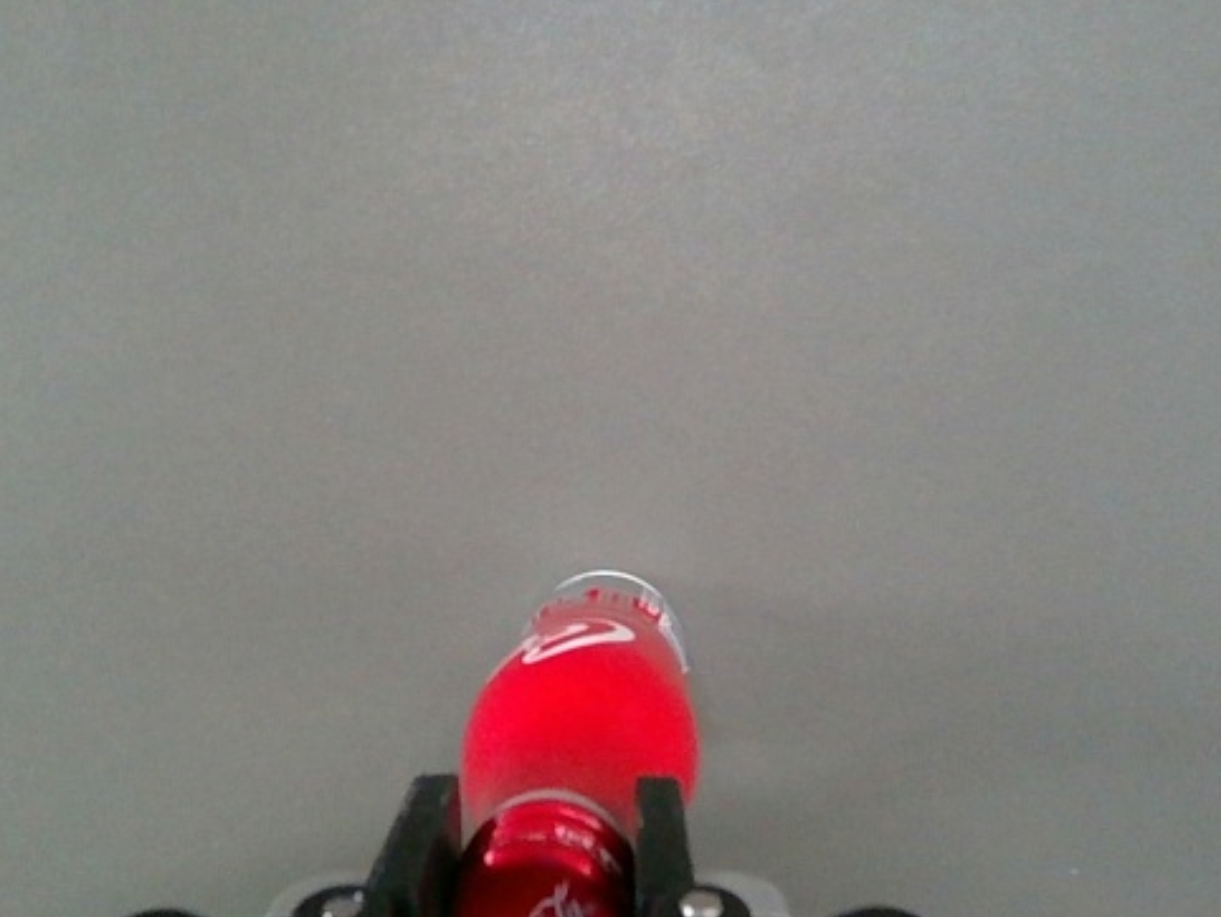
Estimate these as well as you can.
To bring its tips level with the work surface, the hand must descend 7 in.
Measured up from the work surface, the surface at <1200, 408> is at 0 in.
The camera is 13 in above the work surface.
